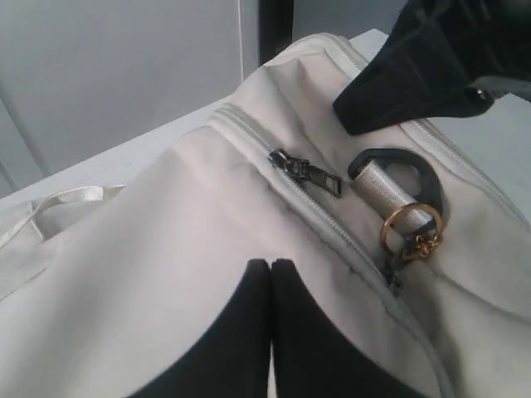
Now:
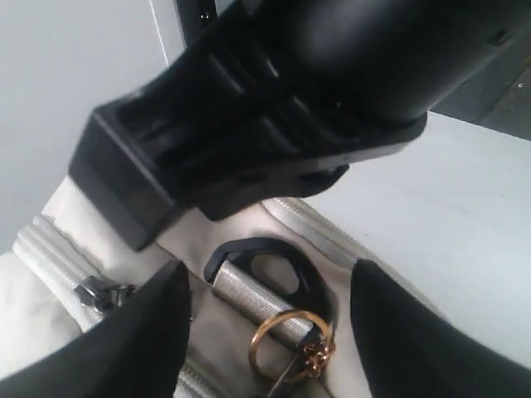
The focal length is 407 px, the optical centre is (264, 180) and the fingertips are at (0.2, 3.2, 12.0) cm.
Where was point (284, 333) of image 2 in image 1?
[405, 222]
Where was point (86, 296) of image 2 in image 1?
[279, 159]
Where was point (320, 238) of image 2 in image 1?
[446, 156]
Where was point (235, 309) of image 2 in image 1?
[368, 199]
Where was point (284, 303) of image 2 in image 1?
[411, 198]
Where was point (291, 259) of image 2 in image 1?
[419, 169]
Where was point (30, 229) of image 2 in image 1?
[226, 111]
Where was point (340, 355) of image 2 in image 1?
[448, 248]
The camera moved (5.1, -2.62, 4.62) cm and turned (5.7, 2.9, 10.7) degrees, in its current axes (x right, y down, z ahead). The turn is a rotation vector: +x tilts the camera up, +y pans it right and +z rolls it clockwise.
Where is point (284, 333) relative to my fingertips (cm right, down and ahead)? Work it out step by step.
Match in image 1: (405, 222)
Lens distortion: small
Without the rotation = (405, 222) rotated by (-5.7, -2.9, -10.7) degrees = (393, 237)
Shift in x = 393 - 284 = 109 px
Pixels from centre = 393 - 264 = 129 px
Depth = (focal length · move right - pixels from centre · move ahead) / shift = (407 · 5.1 - 129 · 4.62) / 109 = (2075.7 - 595.98) / 109 = 1479.72 / 109 = 13.6 cm
Right of the camera = (x - centre x) · depth / focal length = (284 - 264) · 13.6 / 407 = 0.7 cm
Down from the camera = (y - centre y) · depth / focal length = (333 - 180) · 13.6 / 407 = 5.1 cm
From the fingertips = (right, down, depth) - fingertips = (0.7, 5.1, 13.6) - (0.2, 3.2, 12.0) = (0.5, 1.9, 1.6) cm
Between the fingers? no
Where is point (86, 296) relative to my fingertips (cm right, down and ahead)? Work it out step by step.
Match in image 1: (279, 159)
Lens distortion: small
Without the rotation = (279, 159) rotated by (-5.7, -2.9, -10.7) degrees = (258, 199)
Shift in x = 258 - 86 = 172 px
Pixels from centre = 258 - 264 = -6 px
Depth = (focal length · move right - pixels from centre · move ahead) / shift = (407 · 5.1 - (-6) · 4.62) / 172 = (2075.7 - (-27.72)) / 172 = 2103.42 / 172 = 12.2 cm
Right of the camera = (x - centre x) · depth / focal length = (86 - 264) · 12.2 / 407 = -5.3 cm
Down from the camera = (y - centre y) · depth / focal length = (296 - 180) · 12.2 / 407 = 3.5 cm
From the fingertips = (right, down, depth) - fingertips = (-5.3, 3.5, 12.2) - (0.2, 3.2, 12.0) = (-5.5, 0.3, 0.2) cm
Between the fingers? no
